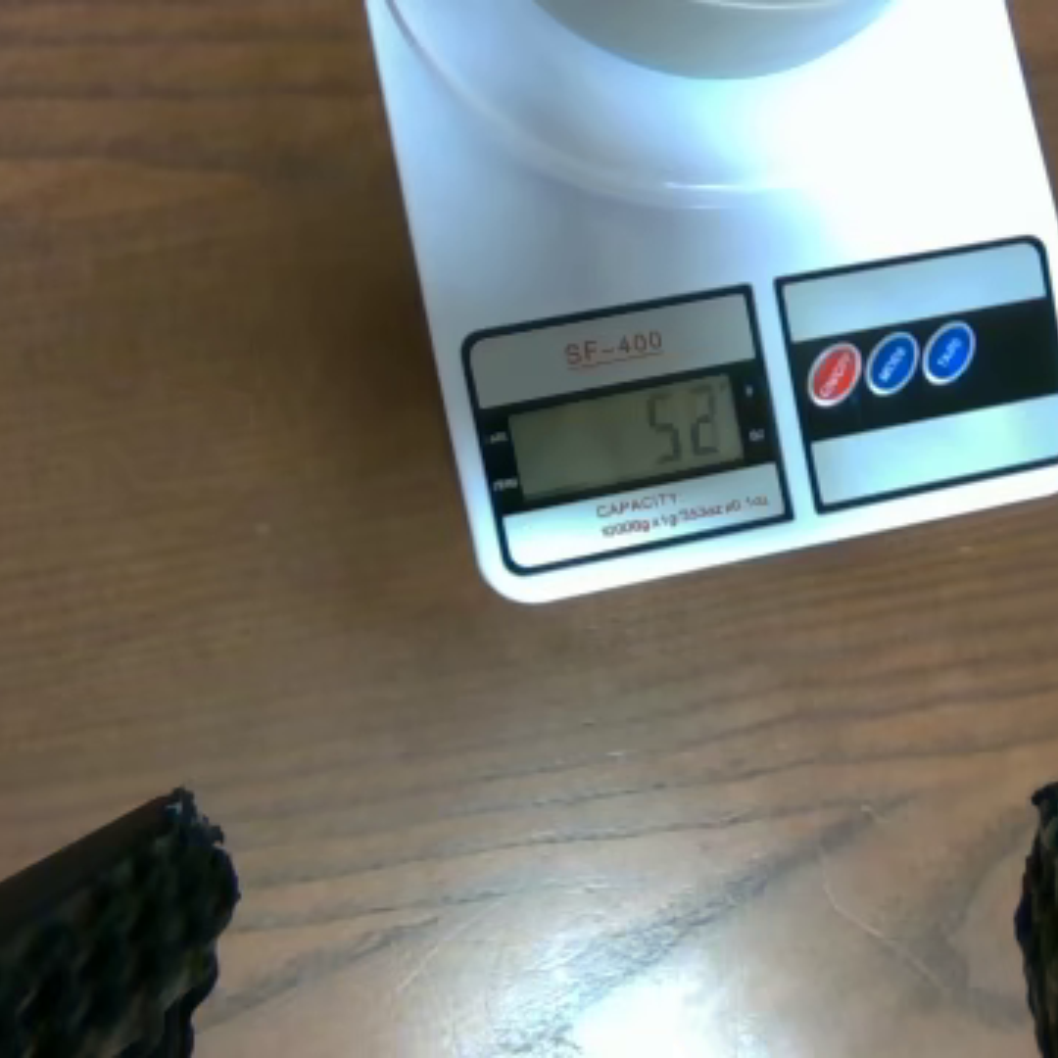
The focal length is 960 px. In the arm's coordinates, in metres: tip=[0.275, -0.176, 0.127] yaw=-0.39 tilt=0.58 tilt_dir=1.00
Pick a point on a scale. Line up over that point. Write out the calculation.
Scale: at (739, 260)
Spot straight below the gripper: (561, 734)
Gap right in the image: about 0.037 m
Gap up in the image: about 0.109 m
Image right, in the arm's axes = (cos(yaw), sin(yaw)) = (cos(-0.39), sin(-0.39)) = (0.925, -0.380)
Image up, in the arm's axes = (-sin(yaw), cos(yaw)) = (0.380, 0.925)
Move = gap right * image right + gap up * image up = 0.037 * (0.925, -0.380) + 0.109 * (0.380, 0.925) = (0.076, 0.087) m
New position = tip + move = (0.275, -0.176) + (0.076, 0.087) = (0.351, -0.089) m
Length of the move = sqrt(0.076^2 + 0.087^2) = 0.116 m
Lined up before moving (within 0.02 m)? 0.116 >= 0.02, so no
